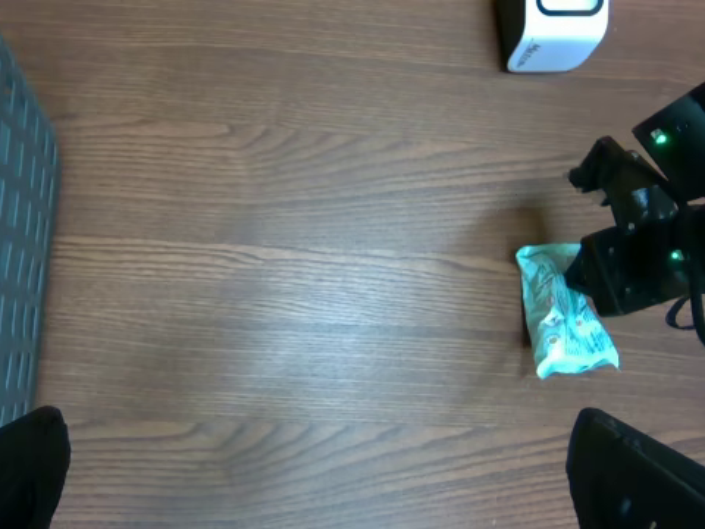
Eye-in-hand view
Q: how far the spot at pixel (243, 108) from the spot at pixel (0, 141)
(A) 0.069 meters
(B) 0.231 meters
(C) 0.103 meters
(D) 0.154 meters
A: B
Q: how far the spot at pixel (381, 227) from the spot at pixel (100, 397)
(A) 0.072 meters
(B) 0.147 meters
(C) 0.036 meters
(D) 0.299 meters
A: D
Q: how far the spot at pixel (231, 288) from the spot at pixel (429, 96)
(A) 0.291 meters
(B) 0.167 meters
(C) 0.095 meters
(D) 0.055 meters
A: A
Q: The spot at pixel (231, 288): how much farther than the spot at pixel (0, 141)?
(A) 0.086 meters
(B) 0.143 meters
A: B
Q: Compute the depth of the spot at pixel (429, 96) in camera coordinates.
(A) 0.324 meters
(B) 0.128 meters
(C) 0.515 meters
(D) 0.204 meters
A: C
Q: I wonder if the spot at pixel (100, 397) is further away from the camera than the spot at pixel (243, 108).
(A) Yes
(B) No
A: B
